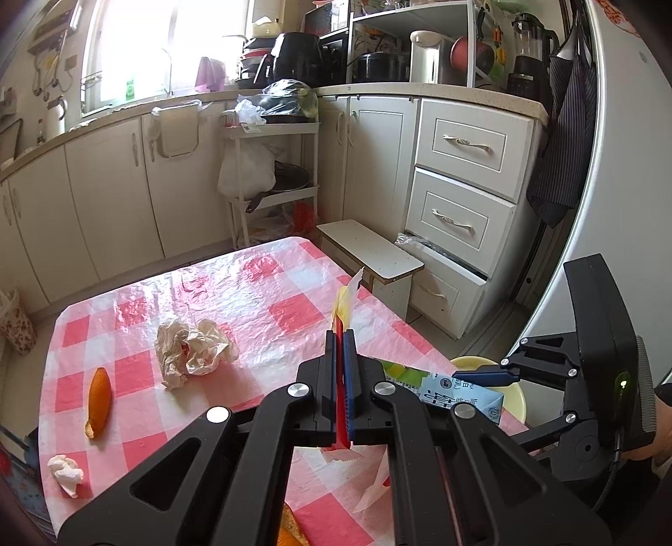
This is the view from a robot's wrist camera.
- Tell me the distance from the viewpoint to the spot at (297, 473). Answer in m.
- Roughly 0.159m
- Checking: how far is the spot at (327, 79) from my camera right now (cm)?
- Roughly 100.2cm
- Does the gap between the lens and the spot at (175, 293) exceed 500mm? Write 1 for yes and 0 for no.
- 0
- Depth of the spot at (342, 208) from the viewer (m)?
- Roughly 1.061m
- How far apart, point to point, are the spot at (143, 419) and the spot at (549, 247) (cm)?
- Roughly 131.6cm
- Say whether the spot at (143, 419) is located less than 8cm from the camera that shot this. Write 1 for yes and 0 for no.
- 0
